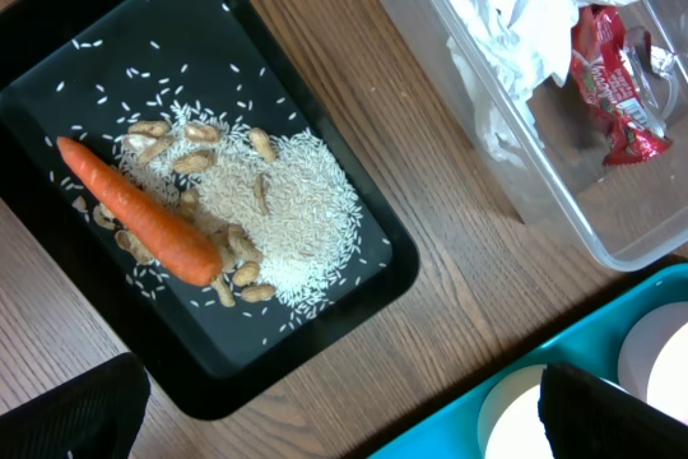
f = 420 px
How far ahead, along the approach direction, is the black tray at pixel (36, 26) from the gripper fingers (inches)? 8.2 inches
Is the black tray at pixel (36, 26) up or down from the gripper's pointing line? up
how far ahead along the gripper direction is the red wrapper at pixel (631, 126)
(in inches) 7.0 inches
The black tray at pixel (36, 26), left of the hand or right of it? left
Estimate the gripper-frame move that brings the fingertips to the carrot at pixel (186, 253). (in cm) left: 9.9 centimetres, down: 5.4 centimetres and forward: 15.5 centimetres
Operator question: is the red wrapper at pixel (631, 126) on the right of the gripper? yes
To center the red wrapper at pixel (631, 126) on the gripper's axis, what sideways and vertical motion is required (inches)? right: 6.7 inches and up: 0.8 inches
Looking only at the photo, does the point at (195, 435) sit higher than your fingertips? no
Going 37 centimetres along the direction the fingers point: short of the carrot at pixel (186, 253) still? no
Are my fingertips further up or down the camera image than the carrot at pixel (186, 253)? down
